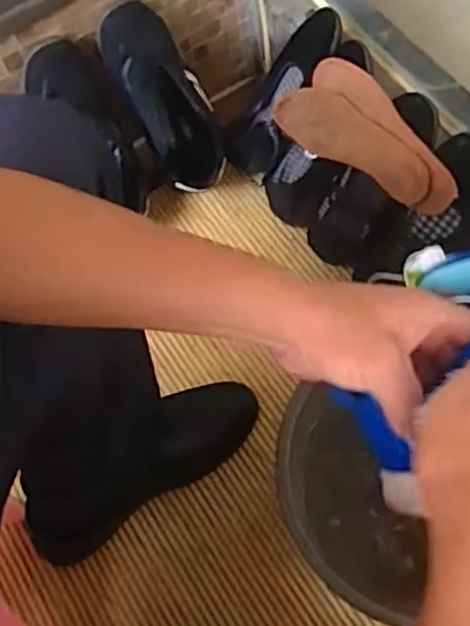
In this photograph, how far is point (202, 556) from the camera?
80.9 centimetres

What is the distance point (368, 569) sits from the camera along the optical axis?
643mm

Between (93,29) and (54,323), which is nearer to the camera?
(54,323)

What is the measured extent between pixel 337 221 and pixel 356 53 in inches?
7.92

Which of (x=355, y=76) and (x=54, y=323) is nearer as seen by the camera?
(x=54, y=323)

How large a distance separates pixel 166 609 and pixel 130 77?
63.2cm

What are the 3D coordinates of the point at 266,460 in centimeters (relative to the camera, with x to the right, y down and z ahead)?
(3.7, 17.4, 83.4)

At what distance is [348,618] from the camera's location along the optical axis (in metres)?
0.745

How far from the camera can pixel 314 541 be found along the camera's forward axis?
661 millimetres

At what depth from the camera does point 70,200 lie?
16.05 inches

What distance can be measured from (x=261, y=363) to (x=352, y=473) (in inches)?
9.04

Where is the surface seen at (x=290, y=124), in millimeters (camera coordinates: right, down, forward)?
(71, -240, 908)

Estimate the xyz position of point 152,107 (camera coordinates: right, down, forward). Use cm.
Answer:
(-10.3, -25.7, 89.4)

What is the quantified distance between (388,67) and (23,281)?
0.654 meters

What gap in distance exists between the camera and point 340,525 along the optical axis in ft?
2.214

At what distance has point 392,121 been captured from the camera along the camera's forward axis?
2.645 ft

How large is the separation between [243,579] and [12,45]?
0.678 m

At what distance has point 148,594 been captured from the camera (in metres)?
0.795

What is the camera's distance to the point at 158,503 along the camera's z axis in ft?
2.744

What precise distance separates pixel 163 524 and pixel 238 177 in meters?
0.479
